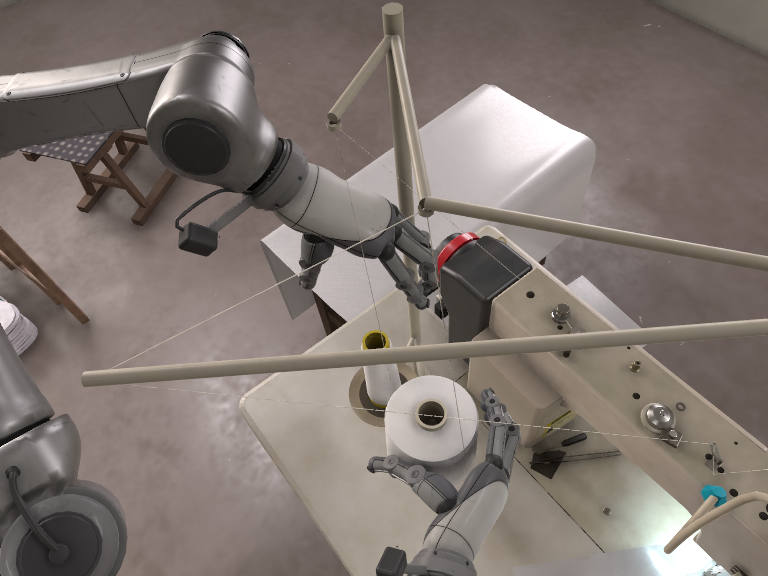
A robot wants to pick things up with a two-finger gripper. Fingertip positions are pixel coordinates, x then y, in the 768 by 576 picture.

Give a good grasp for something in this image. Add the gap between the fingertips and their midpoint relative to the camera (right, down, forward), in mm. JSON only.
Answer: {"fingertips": [[649, 437], [677, 409]], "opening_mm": 50, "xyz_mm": [311, 151, 657]}

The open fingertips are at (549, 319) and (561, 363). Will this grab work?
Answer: No

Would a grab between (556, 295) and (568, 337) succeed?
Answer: Yes

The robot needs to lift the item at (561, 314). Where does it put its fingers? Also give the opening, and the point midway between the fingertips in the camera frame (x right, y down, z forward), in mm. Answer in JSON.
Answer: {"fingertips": [[544, 311], [577, 320]], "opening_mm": 43, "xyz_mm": [224, 35, 747]}

